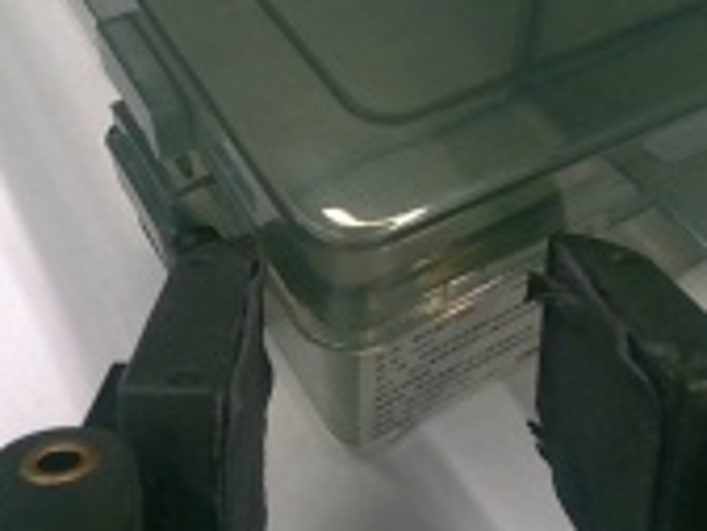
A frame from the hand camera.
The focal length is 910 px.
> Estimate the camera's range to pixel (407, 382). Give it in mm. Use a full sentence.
Pixel (407, 382) has a depth from the camera of 99 millimetres.
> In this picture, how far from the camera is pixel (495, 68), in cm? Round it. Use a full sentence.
The distance from the camera to pixel (495, 68) is 9 centimetres.
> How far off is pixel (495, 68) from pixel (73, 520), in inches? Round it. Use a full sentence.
A straight line from pixel (73, 520) to pixel (495, 68) would be 2 inches long.
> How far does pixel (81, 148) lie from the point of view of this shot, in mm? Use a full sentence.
The estimated depth of pixel (81, 148) from the camera is 166 millimetres.
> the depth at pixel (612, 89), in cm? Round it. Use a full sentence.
The distance between the lens and pixel (612, 89) is 9 centimetres.
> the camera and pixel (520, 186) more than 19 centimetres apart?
No
